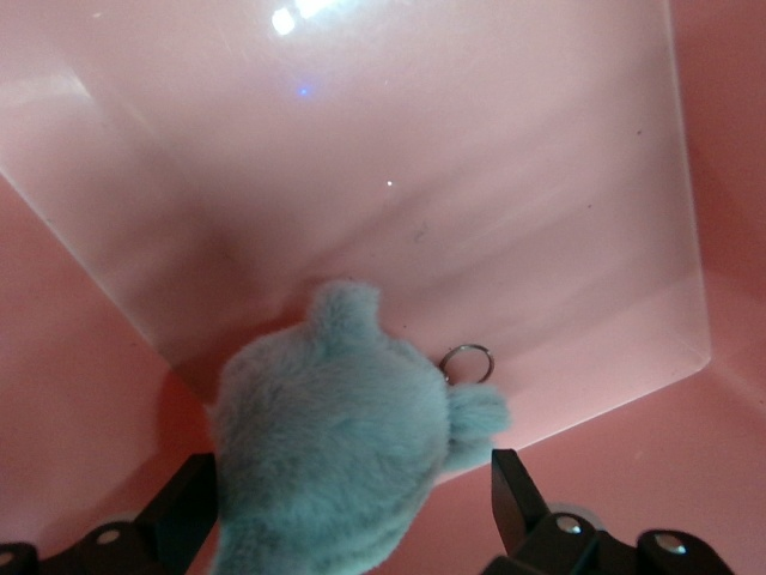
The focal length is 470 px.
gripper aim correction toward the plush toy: left: 0.003 m, up: 0.023 m
